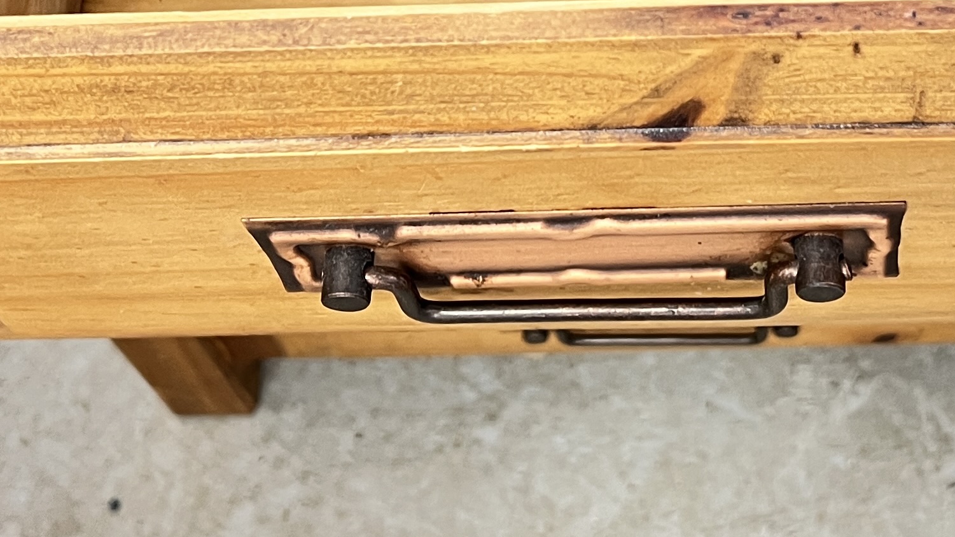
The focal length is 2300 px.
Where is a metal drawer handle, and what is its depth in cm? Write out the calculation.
Position in the image: (773, 299)
Edge pixels: (322, 294), (845, 284)
Size in the image = √((845 − 322)² + (294 − 284)²) = 523 px
True size ≈ 11.5 cm
Distance from the camera = focal length × true size ÷ size in the image = 2300 × 11.5 ÷ 523 = 50.6 cm
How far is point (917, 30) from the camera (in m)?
0.430
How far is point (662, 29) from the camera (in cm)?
43.5
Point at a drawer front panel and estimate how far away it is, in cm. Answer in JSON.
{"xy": [945, 186], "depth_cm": 48.3}
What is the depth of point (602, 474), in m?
0.726
